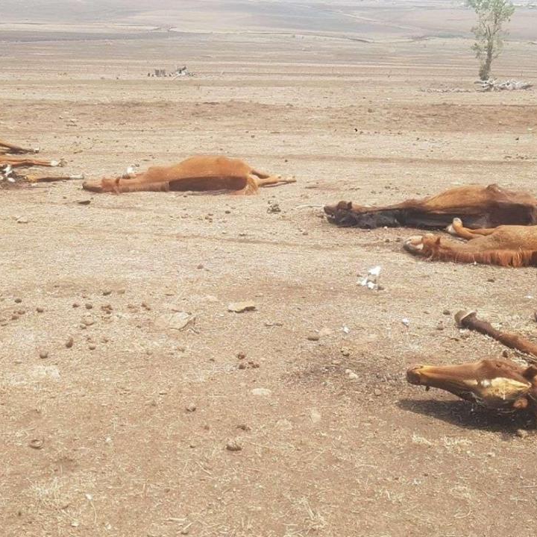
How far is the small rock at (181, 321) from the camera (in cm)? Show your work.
Endpoints: (168, 321), (195, 321)
Actual size: about 23.0 cm
Size in the image = 195 - 168 = 27 px
Focal length: about 730 px
Depth = focal length * actual size / size in the image = 730 * 23.0 / 27 = 621.9 cm
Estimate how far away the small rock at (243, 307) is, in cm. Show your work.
Endpoints: (226, 309), (256, 305)
Actual size: about 26.4 cm
Size in the image = sqrt((256 - 226)^2 + (309 - 305)^2) = 30 px
Depth = focal length * actual size / size in the image = 730 * 26.4 / 30 = 642.4 cm
